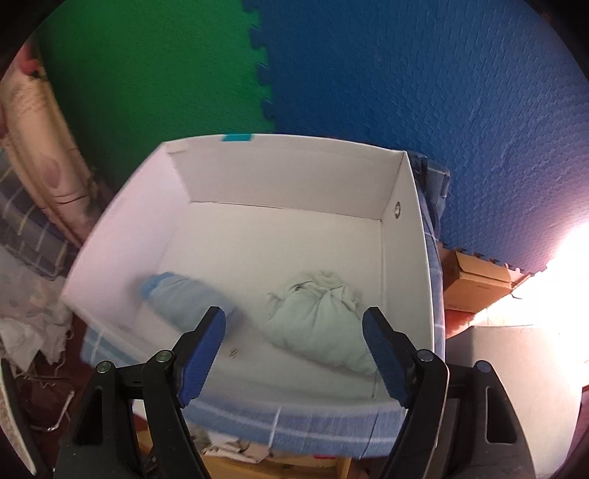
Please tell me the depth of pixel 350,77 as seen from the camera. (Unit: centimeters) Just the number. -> 28.1
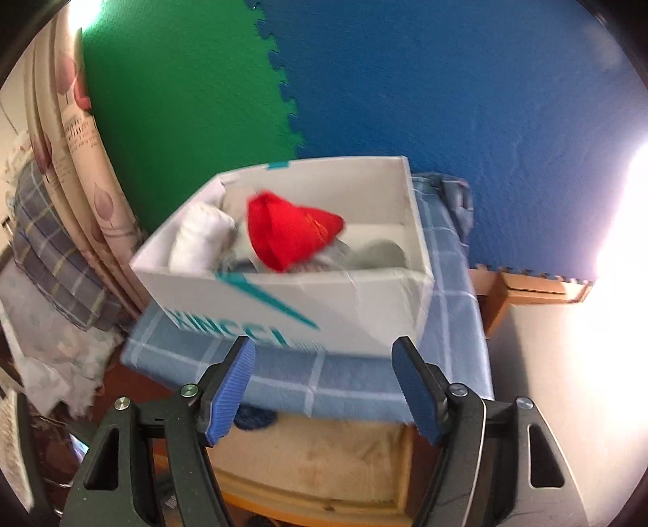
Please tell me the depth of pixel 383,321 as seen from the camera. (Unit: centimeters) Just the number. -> 18.3
